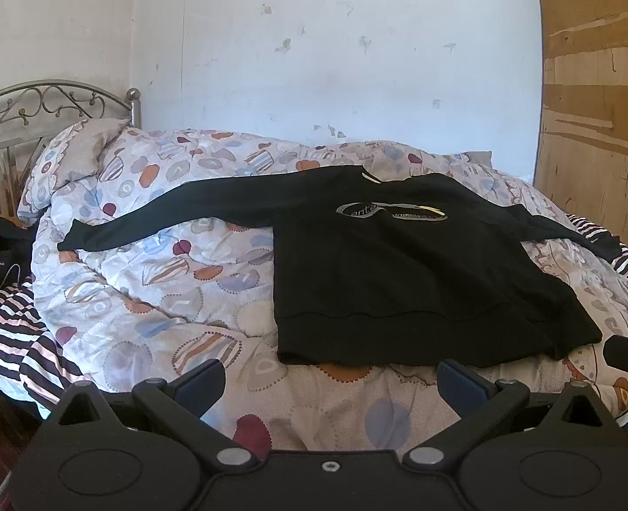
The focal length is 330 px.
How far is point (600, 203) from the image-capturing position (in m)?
0.94

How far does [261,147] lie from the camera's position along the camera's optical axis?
0.88 m

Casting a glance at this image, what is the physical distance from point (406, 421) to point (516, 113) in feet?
5.90

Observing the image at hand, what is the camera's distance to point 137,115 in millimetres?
1690

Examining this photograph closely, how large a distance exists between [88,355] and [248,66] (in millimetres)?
1668

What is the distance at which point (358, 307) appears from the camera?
36.8 centimetres

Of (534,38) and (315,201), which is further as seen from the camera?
(534,38)

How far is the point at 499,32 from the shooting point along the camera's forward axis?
49.49 inches

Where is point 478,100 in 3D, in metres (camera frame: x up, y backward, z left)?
(0.840, -1.444, -0.852)

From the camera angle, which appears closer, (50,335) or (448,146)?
(50,335)

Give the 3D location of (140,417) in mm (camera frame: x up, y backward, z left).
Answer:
(-47, -80, 53)

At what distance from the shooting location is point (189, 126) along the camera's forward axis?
172.3 cm

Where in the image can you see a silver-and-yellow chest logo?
(419, 215)

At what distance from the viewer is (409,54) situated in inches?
55.72

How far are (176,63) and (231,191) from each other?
1.48 m

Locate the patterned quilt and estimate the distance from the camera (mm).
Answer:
(151,287), 460 mm

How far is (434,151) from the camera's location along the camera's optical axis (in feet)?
5.25

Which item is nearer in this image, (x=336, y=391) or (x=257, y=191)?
(x=336, y=391)

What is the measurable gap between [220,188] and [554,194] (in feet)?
5.10
